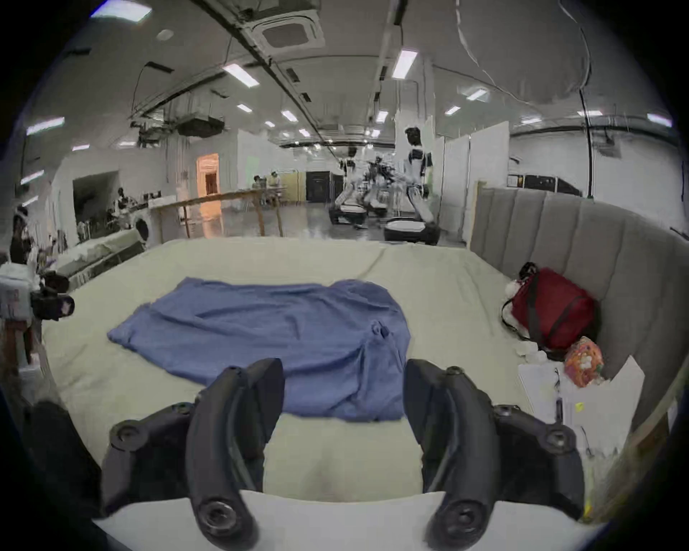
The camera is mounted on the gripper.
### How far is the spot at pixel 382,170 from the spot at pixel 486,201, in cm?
159.7cm

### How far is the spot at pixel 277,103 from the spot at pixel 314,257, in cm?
778.1cm

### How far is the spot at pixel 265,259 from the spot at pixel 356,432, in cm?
69.8cm

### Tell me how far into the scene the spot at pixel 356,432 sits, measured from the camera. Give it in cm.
20.3cm

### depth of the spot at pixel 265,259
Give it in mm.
762mm

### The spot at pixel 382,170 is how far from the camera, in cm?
210.3cm

